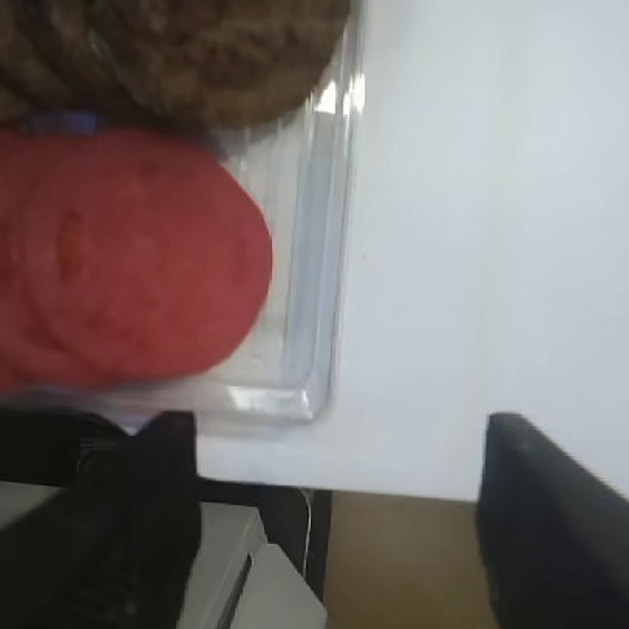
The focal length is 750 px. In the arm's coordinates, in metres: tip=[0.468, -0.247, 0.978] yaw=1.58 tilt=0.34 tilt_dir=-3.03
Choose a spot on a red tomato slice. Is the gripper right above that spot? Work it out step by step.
Red tomato slice: pixel (149, 248)
Where the gripper would land: (354, 363)
Error right in the image ≈ -0.065 m
Error up in the image ≈ 0.040 m
Image right, in the arm's axes = (cos(yaw), sin(yaw)) = (cos(1.58), sin(1.58)) = (-0.009, 1.000)
Image up, in the arm's axes = (-sin(yaw), cos(yaw)) = (-1.000, -0.009)
Move = error right × image right + error up × image up = -0.065 × (-0.009, 1.000) + 0.040 × (-1.000, -0.009) = (-0.039, -0.065) m
Target = tip + move = (0.468, -0.247) + (-0.039, -0.065) = (0.429, -0.312) m
Distance to move = √((-0.039)² + (-0.065)²) = 0.076 m
Lined up (within 0.02 m)? 0.076 ≥ 0.02, so no
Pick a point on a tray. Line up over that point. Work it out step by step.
Tray: pixel (289, 163)
Where the gripper would land: (354, 363)
Error right in the image ≈ -0.023 m
Error up in the image ≈ 0.072 m
Image right, in the arm's axes = (cos(yaw), sin(yaw)) = (cos(1.58), sin(1.58)) = (-0.009, 1.000)
Image up, in the arm's axes = (-sin(yaw), cos(yaw)) = (-1.000, -0.009)
Move = error right × image right + error up × image up = -0.023 × (-0.009, 1.000) + 0.072 × (-1.000, -0.009) = (-0.072, -0.024) m
Target = tip + move = (0.468, -0.247) + (-0.072, -0.024) = (0.396, -0.271) m
Distance to move = √((-0.072)² + (-0.024)²) = 0.076 m
Lined up before the move (within 0.02 m)? 0.076 ≥ 0.02, so no
